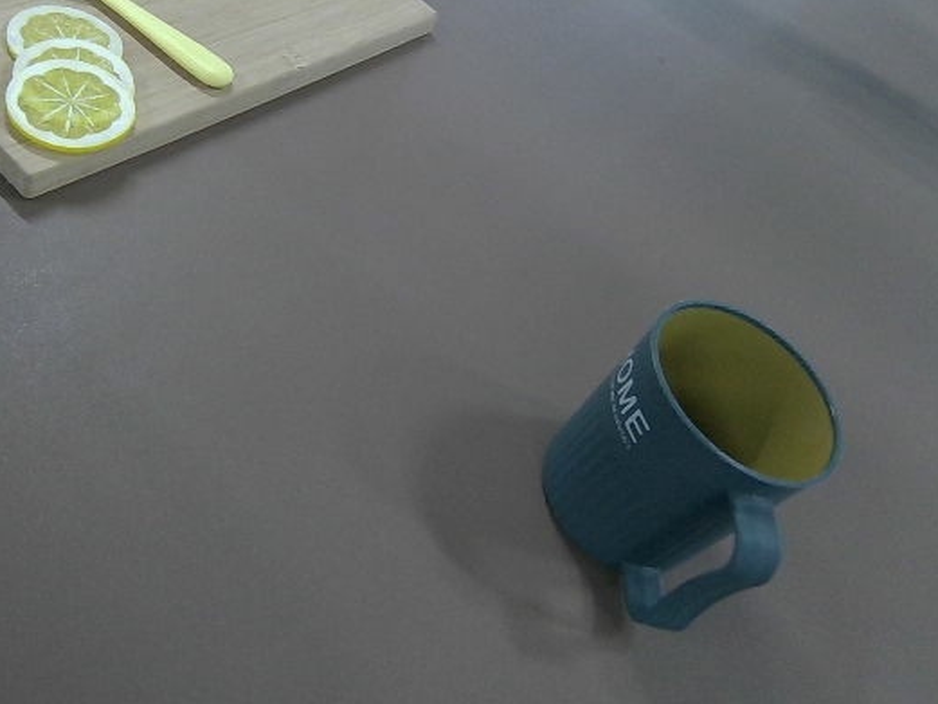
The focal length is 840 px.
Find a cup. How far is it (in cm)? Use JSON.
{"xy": [663, 487], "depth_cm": 31.4}
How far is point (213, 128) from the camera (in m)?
0.460
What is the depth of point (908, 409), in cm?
50.3
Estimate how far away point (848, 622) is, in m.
0.386
